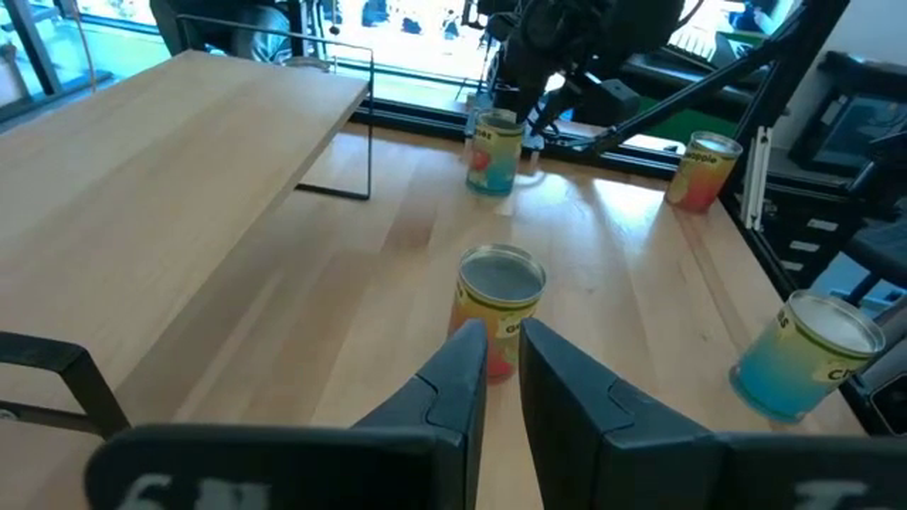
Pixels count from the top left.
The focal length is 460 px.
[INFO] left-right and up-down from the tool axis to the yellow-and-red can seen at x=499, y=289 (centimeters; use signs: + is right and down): 1.9, 7.9
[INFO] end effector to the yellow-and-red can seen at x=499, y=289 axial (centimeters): 20.9
